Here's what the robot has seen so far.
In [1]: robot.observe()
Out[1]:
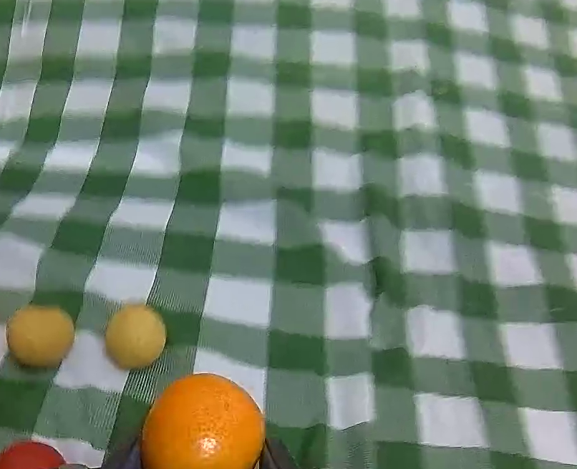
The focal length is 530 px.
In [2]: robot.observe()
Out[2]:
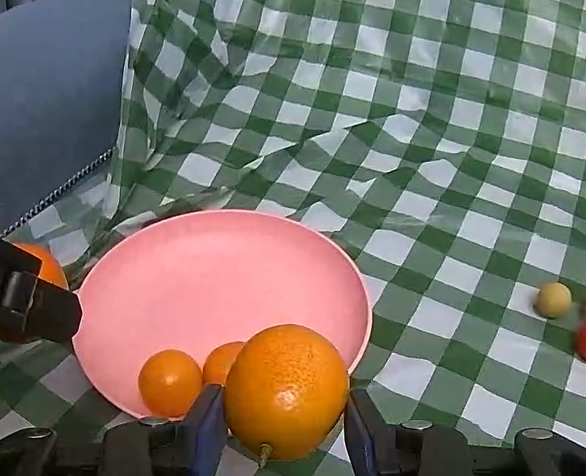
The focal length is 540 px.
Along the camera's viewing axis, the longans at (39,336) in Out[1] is 0.199 m out.
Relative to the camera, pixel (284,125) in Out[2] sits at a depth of 0.566 m.
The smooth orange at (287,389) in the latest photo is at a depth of 0.124 m.
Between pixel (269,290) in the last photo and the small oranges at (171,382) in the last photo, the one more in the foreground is the small oranges at (171,382) in the last photo.
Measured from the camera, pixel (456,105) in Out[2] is 0.570 m away.
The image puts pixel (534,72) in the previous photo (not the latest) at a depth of 0.401 m.
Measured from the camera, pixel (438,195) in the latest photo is 0.482 m away.
